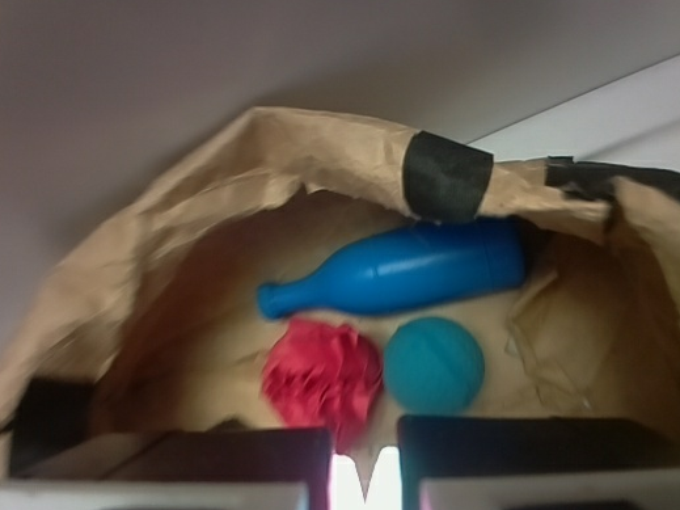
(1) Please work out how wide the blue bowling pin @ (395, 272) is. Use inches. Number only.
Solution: 1.3
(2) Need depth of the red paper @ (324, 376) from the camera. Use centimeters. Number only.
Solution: 16.8
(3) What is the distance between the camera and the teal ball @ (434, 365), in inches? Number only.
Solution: 6.5
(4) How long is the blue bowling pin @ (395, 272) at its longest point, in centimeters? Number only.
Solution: 11.1
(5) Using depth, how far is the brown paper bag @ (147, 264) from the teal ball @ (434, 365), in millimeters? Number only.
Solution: 106
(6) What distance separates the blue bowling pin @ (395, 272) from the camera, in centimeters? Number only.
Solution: 17.0
